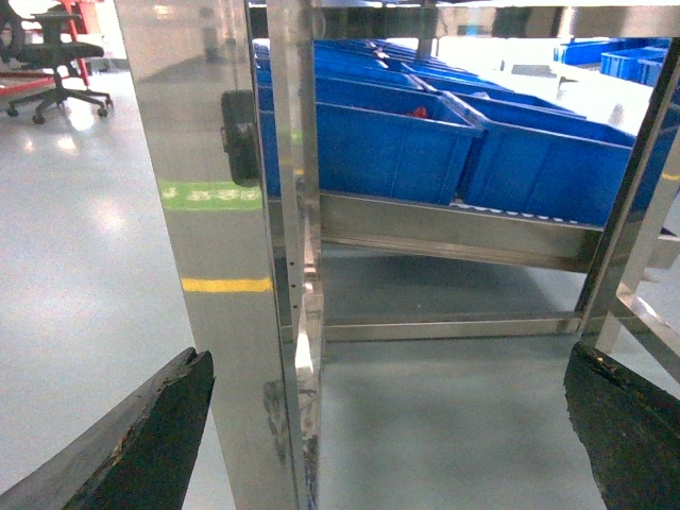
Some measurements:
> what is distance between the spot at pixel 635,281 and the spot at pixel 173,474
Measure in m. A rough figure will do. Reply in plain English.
A straight line from the spot at pixel 635,281 to the spot at pixel 173,474 would be 0.90 m long.
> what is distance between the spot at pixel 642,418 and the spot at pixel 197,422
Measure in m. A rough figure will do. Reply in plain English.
A straight line from the spot at pixel 642,418 to the spot at pixel 197,422 would be 0.09 m long.
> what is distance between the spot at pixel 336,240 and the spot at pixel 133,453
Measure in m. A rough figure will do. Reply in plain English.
A straight line from the spot at pixel 336,240 to the spot at pixel 133,453 would be 0.78 m long.
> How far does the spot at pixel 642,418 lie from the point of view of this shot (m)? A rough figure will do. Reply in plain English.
The range from the camera to the spot at pixel 642,418 is 0.08 m.
